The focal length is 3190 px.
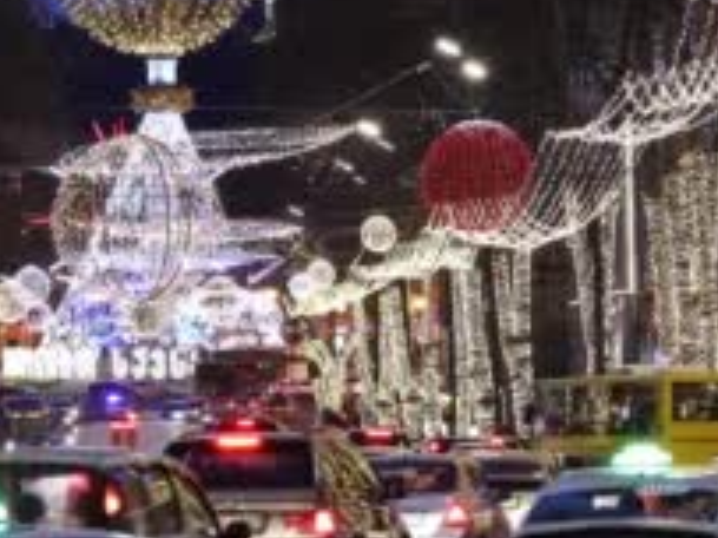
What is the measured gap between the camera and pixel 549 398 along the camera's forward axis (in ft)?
161

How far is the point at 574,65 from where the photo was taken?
5944 cm

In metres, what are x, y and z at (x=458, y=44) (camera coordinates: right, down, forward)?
(1.94, -4.42, 63.03)

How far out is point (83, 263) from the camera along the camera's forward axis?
71.1m

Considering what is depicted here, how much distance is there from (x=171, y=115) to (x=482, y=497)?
83.2ft

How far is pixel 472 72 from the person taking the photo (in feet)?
195

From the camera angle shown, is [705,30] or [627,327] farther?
[627,327]

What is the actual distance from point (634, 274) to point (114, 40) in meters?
37.3

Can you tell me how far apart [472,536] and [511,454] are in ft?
24.7

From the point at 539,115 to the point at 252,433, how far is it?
35.1 m

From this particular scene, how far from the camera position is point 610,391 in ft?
145

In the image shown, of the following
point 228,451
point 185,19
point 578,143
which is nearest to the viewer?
point 228,451

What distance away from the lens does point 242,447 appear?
2646 centimetres

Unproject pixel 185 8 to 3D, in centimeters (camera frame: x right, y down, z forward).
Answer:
(-224, -336, 4124)

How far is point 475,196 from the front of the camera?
4891 centimetres

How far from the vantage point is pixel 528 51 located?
61.1m

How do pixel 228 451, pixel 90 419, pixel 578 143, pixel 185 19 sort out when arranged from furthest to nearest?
pixel 578 143 → pixel 90 419 → pixel 185 19 → pixel 228 451

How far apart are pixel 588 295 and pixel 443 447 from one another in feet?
89.2

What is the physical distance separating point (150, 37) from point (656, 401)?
8387 mm

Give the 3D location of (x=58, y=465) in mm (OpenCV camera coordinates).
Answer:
(-1943, 1272, 20632)

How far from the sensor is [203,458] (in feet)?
88.0

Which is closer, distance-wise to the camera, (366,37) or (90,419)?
(90,419)

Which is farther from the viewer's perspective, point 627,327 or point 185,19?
point 627,327
